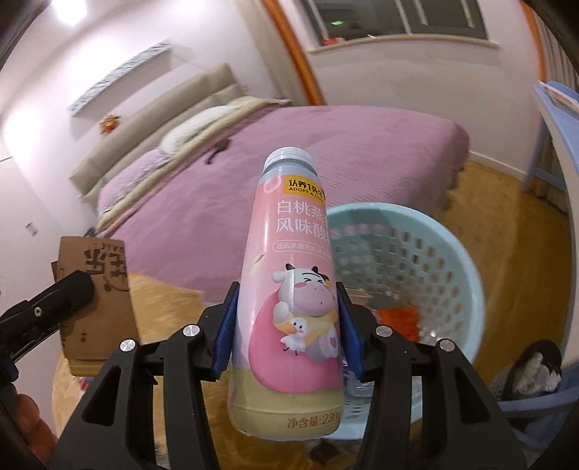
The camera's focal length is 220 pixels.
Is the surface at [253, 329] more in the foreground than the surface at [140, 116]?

yes

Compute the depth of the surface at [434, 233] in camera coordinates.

8.2 inches

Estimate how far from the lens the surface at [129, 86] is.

52.9 inches

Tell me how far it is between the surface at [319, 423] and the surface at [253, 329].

1.9 inches

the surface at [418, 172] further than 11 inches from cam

yes

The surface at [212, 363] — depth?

2.5 inches

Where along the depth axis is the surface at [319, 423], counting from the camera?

2.5 inches

